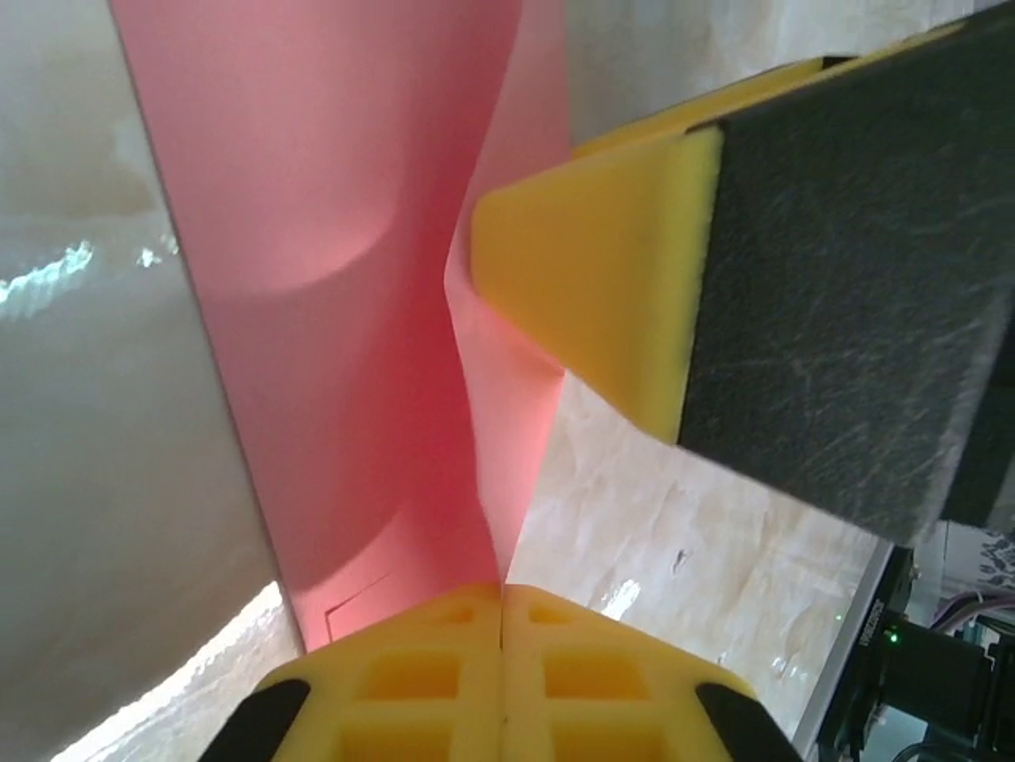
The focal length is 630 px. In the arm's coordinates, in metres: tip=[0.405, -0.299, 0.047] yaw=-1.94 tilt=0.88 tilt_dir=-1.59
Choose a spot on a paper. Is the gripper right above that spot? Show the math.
Paper: pixel (349, 318)
Where the gripper would land: (385, 558)
Offset right in the picture ≈ -0.006 m
Offset up in the picture ≈ 0.043 m
Picture right, in the arm's axes = (cos(yaw), sin(yaw)) = (cos(-1.94), sin(-1.94)) = (-0.361, -0.933)
Picture up, in the arm's axes = (-sin(yaw), cos(yaw)) = (0.933, -0.361)
Move = offset right × picture right + offset up × picture up = -0.006 × (-0.361, -0.933) + 0.043 × (0.933, -0.361) = (0.042, -0.010) m
Target = tip + move = (0.405, -0.299) + (0.042, -0.010) = (0.447, -0.309) m
Distance to move = √(0.042² + (-0.010)²) = 0.043 m
Lined up (within 0.02 m)? 0.043 ≥ 0.02, so no
